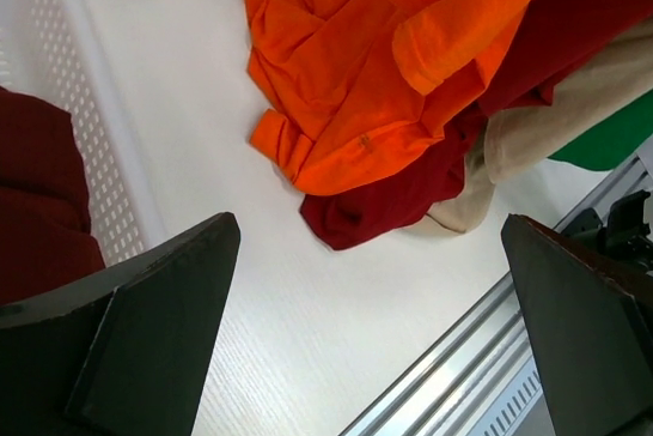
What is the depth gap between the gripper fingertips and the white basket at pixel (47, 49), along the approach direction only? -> Roughly 20.8 centimeters.
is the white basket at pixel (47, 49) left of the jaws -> yes
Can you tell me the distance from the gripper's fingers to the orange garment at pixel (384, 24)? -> About 41.4 centimeters from the orange garment at pixel (384, 24).
